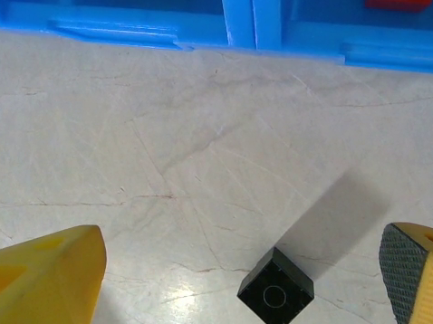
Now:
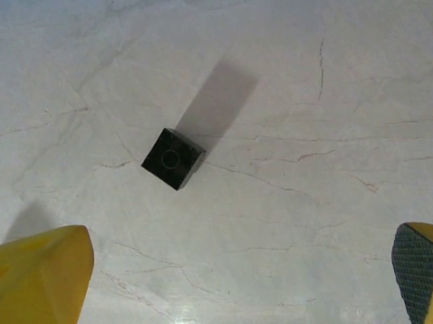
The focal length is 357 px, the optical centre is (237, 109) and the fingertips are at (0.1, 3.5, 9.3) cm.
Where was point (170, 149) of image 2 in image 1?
[276, 285]
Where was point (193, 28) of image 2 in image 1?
[316, 125]
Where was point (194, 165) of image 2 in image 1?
[303, 309]
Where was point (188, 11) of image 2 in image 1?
[313, 102]
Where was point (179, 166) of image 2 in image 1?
[284, 306]
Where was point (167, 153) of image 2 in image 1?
[271, 288]
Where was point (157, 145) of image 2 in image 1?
[260, 276]
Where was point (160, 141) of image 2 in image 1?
[265, 272]
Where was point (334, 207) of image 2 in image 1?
out of view
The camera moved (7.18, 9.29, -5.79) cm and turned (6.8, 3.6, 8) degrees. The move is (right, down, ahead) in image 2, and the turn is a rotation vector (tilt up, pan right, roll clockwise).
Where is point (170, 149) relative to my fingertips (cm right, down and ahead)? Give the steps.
Match in image 1: (276, 285)
Lens distortion: small
Without the rotation = (276, 285) rotated by (-6.8, -3.6, -8) degrees = (284, 333)
Shift in y = 333 - 149 = 184 px
Pixels from centre = 333 - 109 = 224 px
Depth = (focal length × move down - pixels from centre × move ahead) / shift = (357 × 9.29 - 224 × (-5.79)) / 184 = (3316.53 - (-1296.96)) / 184 = 4613.49 / 184 = 25.1 cm
Right of the camera = (x - centre x) × depth / focal length = (170 - 237) × 25.1 / 357 = -4.7 cm
Down from the camera = (y - centre y) × depth / focal length = (149 - 109) × 25.1 / 357 = 2.8 cm
From the fingertips = (right, down, depth) - fingertips = (-4.7, 2.8, 25.1) - (0.1, 3.5, 9.3) = (-4.8, -0.7, 15.8) cm
Would closing now pinch that exact spot? no
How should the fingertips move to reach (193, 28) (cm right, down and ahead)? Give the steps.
Match in image 1: (316, 125)
Lens distortion: small
Without the rotation = (316, 125) rotated by (-6.8, -3.6, -8) degrees = (298, 158)
Shift in y = 158 - 28 = 130 px
Pixels from centre = 158 - 109 = 49 px
Depth = (focal length × move down - pixels from centre × move ahead) / shift = (357 × 9.29 - 49 × (-5.79)) / 130 = (3316.53 - (-283.71)) / 130 = 3600.24 / 130 = 27.7 cm
Right of the camera = (x - centre x) × depth / focal length = (193 - 237) × 27.7 / 357 = -3.4 cm
Down from the camera = (y - centre y) × depth / focal length = (28 - 109) × 27.7 / 357 = -6.3 cm
From the fingertips = (right, down, depth) - fingertips = (-3.4, -6.3, 27.7) - (0.1, 3.5, 9.3) = (-3.5, -9.8, 18.4) cm
Would closing now pinch that exact spot? no
